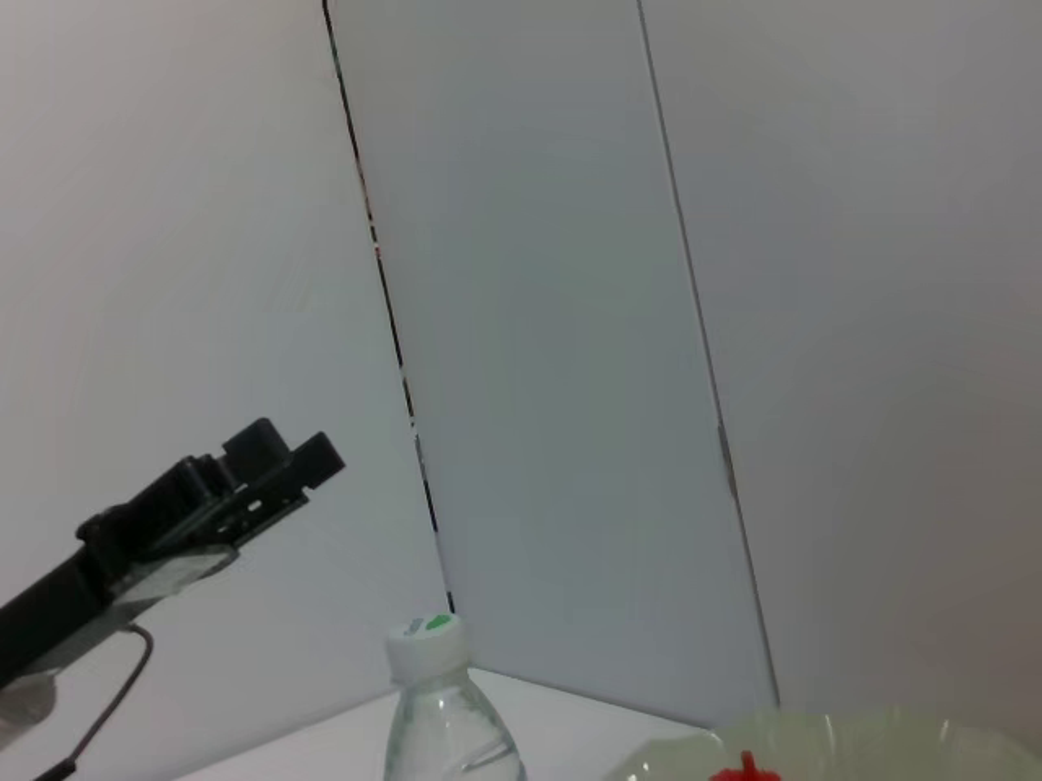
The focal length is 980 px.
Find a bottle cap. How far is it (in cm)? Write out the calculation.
Position in the image: (427, 640)
Edges: (388, 658), (466, 640)
Size in pixels = √((466 - 388)² + (658 - 640)²) = 80 px
True size ≈ 3.1 cm
Depth = focal length × true size / size in pixels = 980 × 3.1 / 80 = 38.0 cm
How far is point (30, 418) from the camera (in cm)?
78.0
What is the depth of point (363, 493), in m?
0.930
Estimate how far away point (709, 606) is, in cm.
67.2
